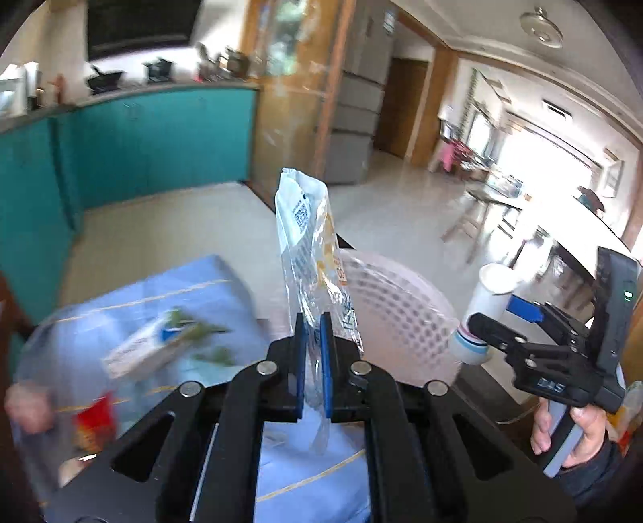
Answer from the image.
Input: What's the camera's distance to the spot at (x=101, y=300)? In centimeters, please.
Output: 29.3 cm
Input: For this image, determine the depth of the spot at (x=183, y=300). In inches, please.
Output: 13.3 in
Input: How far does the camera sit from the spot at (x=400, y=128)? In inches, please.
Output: 149.1 in
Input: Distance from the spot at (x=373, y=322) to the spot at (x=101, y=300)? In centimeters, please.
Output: 49.9 cm
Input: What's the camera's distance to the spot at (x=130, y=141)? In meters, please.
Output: 1.100 m
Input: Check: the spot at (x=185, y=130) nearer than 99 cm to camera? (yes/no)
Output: no
